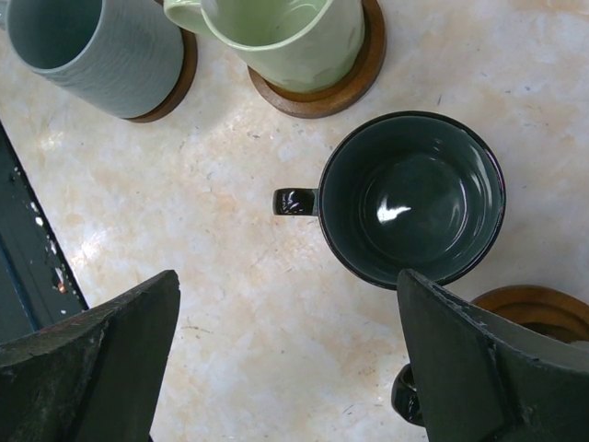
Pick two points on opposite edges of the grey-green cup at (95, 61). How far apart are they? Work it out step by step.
True span: about 12.5 cm
Edges: (23, 61), (195, 61)
Span in pixels = 195 - 23 = 172 px
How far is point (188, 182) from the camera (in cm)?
34.7
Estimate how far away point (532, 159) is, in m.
0.265
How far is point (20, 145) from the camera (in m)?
0.411
